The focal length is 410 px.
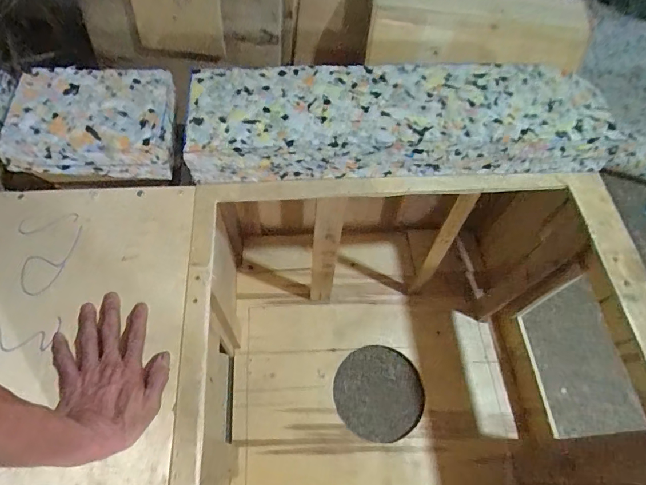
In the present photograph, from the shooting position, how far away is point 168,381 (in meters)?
0.49

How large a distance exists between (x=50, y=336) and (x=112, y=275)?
100mm

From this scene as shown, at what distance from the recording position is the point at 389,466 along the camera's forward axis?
86.0 centimetres

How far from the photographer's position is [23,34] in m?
1.43

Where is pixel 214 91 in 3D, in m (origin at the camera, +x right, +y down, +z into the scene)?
(-0.166, -0.232, 0.627)

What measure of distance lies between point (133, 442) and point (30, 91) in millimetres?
518

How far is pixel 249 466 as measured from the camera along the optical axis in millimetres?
842

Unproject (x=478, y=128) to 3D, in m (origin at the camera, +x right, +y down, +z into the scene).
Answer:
(0.235, -0.172, 0.619)

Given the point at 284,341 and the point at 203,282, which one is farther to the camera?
the point at 284,341

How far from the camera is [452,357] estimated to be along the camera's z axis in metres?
0.99

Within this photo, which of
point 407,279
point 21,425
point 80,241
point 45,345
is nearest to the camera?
point 21,425

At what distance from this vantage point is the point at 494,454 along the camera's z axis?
0.88 m

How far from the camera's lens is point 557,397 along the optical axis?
942mm

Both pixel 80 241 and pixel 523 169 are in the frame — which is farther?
pixel 523 169

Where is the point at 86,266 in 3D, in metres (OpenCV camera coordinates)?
(-0.320, 0.032, 0.554)

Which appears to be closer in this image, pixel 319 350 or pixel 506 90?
pixel 506 90

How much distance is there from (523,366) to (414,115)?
639 mm

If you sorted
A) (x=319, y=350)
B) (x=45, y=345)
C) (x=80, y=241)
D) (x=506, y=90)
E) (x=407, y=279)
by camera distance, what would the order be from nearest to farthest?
(x=45, y=345) → (x=80, y=241) → (x=506, y=90) → (x=319, y=350) → (x=407, y=279)

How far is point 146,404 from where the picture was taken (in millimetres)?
458

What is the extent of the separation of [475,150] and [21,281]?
65.9cm

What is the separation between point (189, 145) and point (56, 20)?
1.22 m

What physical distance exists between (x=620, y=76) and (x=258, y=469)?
5.350ft

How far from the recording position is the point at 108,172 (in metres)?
0.60
